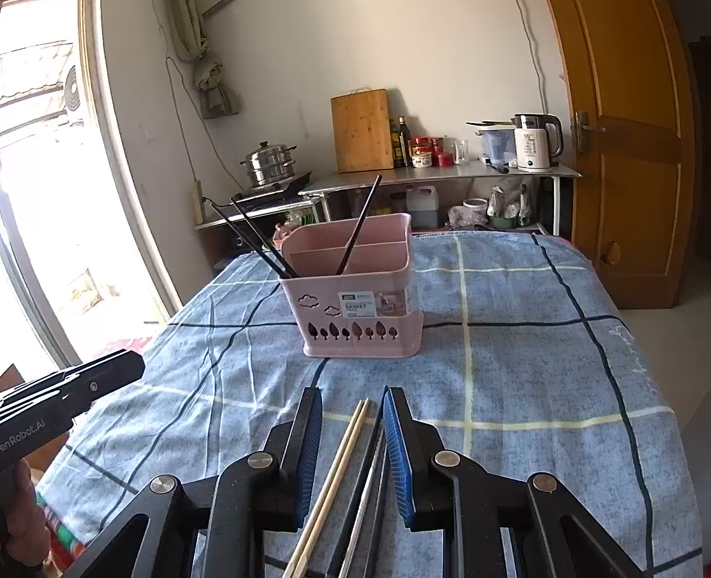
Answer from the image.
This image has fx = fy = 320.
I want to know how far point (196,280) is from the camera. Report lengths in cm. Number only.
161.8

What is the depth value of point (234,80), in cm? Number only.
158.2

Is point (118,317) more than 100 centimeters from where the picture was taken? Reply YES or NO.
YES

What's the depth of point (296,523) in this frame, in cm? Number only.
6.1

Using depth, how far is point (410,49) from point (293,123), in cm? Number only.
78.2

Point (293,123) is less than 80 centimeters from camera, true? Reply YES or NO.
NO

